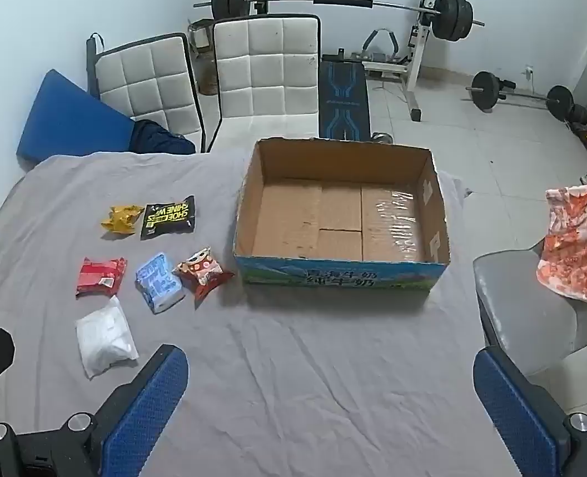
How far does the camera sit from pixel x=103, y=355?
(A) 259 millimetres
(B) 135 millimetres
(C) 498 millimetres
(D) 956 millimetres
(C) 498 millimetres
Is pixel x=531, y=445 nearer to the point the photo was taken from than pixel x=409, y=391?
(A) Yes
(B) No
(A) Yes
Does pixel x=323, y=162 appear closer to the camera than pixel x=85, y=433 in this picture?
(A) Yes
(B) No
(B) No
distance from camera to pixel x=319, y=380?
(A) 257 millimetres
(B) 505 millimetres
(B) 505 millimetres
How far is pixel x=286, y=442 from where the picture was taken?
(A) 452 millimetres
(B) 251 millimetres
(A) 452 millimetres
